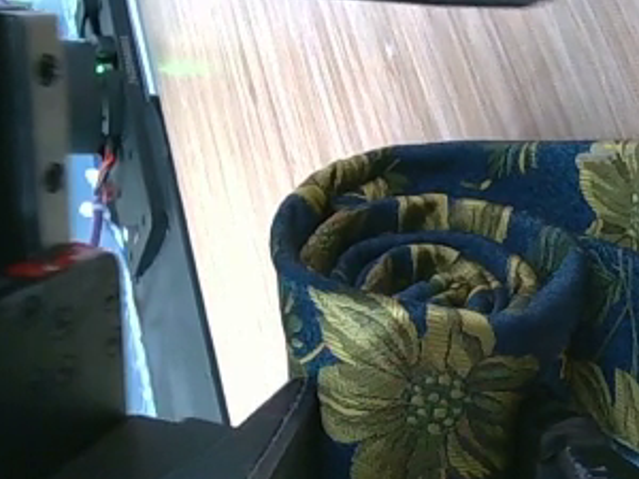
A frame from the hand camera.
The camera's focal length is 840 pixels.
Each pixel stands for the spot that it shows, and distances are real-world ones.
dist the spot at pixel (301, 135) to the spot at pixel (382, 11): 6.6 centimetres
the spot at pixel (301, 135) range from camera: 28.2 centimetres
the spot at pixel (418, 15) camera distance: 20.8 centimetres
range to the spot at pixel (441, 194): 16.5 centimetres
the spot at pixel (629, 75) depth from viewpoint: 14.4 centimetres
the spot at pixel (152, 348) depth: 48.6 centimetres
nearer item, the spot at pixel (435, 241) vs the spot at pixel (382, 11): The spot at pixel (435, 241)
